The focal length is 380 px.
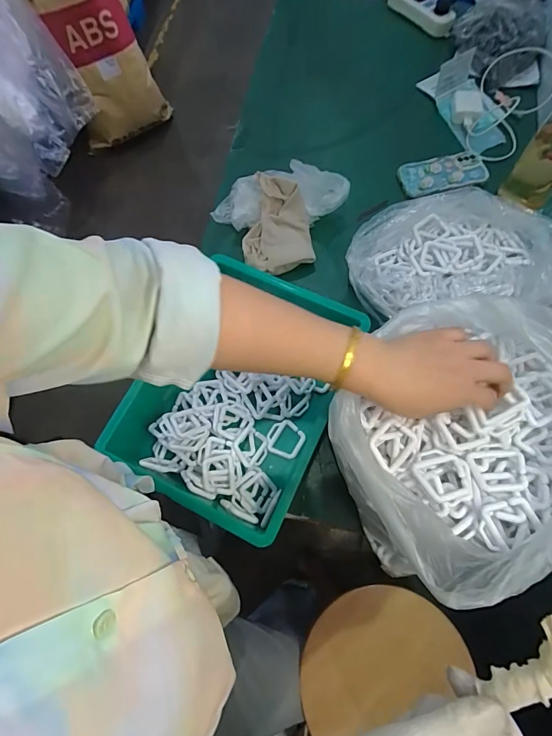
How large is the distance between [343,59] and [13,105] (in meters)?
1.094

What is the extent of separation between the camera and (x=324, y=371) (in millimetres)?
318

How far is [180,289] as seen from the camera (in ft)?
0.911

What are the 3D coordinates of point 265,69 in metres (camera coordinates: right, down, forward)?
(-0.026, -0.746, 0.949)

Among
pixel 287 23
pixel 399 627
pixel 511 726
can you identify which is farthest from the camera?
pixel 287 23

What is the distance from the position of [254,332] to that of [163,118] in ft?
6.427

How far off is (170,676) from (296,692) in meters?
0.541

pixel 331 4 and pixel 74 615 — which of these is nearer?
pixel 74 615

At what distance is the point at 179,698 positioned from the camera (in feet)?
0.656

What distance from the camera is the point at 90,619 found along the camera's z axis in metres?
0.181

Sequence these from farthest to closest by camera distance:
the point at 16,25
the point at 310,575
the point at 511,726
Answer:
the point at 16,25
the point at 310,575
the point at 511,726

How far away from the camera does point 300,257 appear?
0.646m

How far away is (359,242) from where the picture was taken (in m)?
0.590

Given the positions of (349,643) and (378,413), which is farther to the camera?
(349,643)

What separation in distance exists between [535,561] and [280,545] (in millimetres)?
1045

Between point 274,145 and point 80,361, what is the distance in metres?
0.704

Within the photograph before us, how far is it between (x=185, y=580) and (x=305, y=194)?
626 millimetres

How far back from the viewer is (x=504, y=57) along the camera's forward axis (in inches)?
30.76

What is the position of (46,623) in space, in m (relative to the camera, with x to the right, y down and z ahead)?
(-0.100, 0.111, 0.165)

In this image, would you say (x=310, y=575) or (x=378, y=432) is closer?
(x=378, y=432)

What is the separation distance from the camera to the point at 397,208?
0.575 m

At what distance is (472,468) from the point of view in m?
0.397

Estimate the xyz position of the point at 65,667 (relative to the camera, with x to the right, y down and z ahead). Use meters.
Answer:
(-0.091, 0.130, 0.164)
